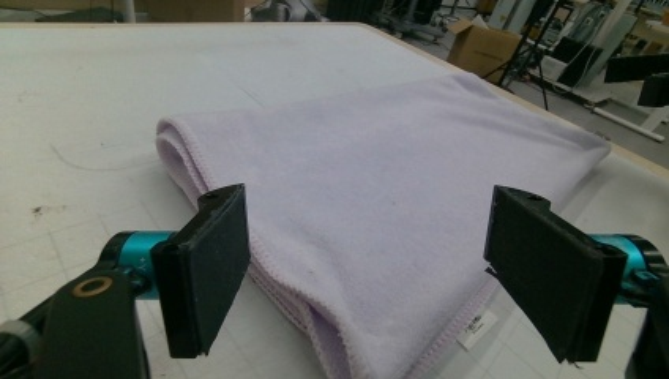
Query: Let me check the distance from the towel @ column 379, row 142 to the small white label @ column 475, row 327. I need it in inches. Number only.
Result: 5.6
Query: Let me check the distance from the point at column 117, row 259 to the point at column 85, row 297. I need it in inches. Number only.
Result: 0.5
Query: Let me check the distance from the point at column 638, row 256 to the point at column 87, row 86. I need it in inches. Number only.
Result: 12.6
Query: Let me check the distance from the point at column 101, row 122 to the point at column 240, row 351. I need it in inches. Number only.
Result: 7.2
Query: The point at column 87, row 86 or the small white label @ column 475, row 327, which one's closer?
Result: small white label @ column 475, row 327
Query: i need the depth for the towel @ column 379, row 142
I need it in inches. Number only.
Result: 10.1
